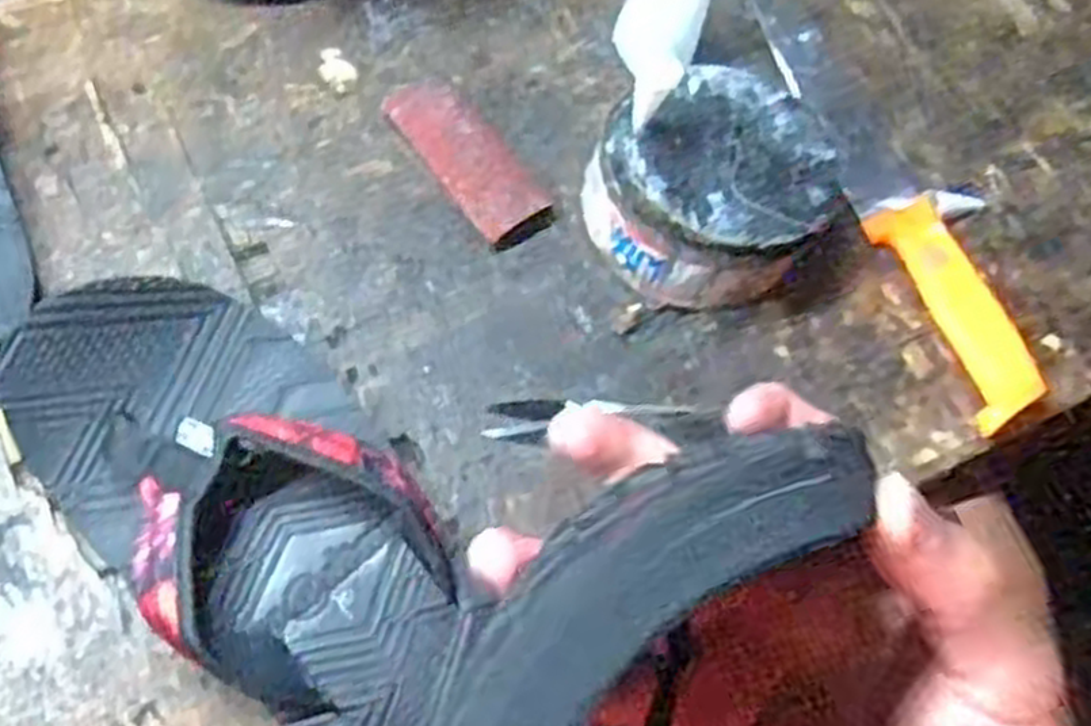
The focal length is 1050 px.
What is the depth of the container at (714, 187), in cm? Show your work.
Opposite edges: (580, 201), (848, 201)
Real span ≈ 12.1 cm
Span in pixels = 848 - 580 = 268 px
Distance from the camera = focal length × real span / span in pixels = 1050 × 12.1 / 268 = 47.4 cm
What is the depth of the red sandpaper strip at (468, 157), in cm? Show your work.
Opposite edges: (408, 85), (531, 237)
Real span ≈ 9.3 cm
Span in pixels = √((531 - 408)² + (237 - 85)²) = 196 px
Distance from the camera = focal length × real span / span in pixels = 1050 × 9.3 / 196 = 49.8 cm
